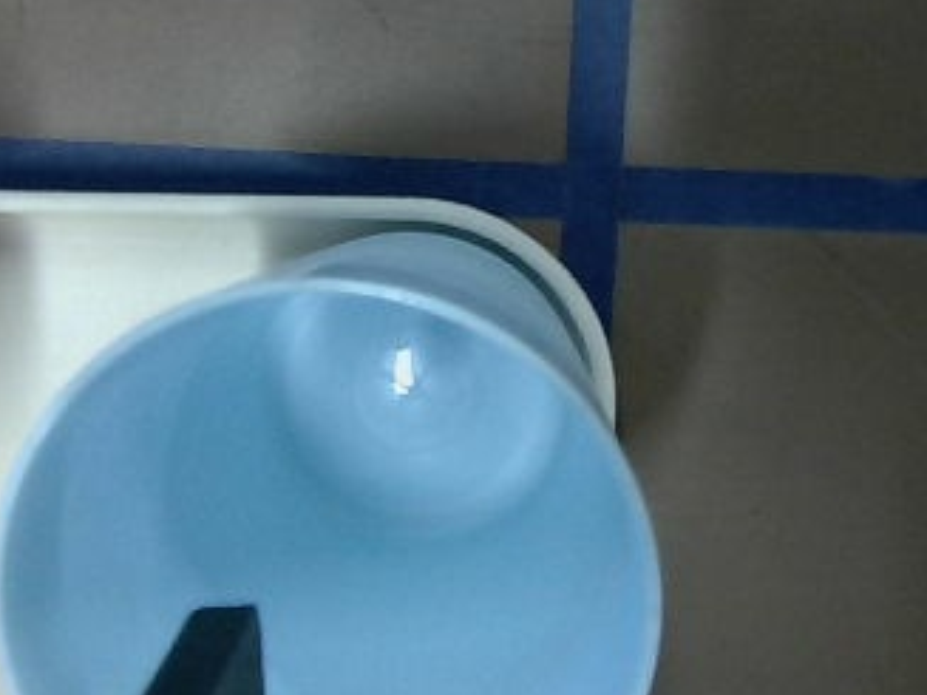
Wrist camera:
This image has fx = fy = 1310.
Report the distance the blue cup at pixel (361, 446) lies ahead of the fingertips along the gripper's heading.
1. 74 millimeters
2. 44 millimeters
1
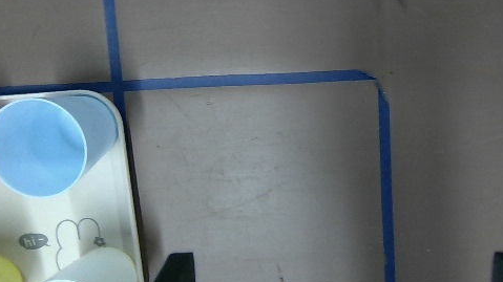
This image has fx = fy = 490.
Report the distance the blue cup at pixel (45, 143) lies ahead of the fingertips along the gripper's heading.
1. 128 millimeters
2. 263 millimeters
2
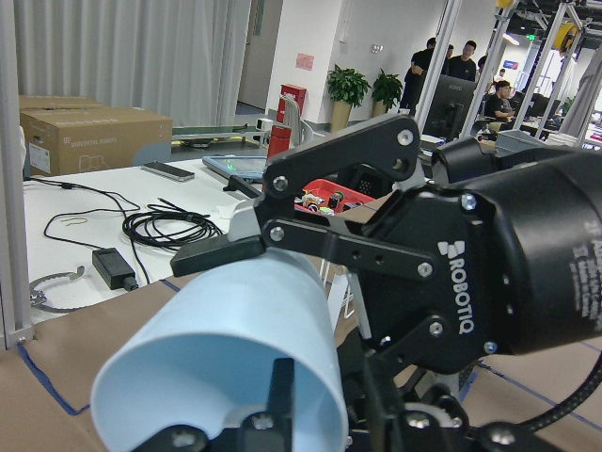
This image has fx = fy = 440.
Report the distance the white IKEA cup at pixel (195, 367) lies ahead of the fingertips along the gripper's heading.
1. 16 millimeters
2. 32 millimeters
1
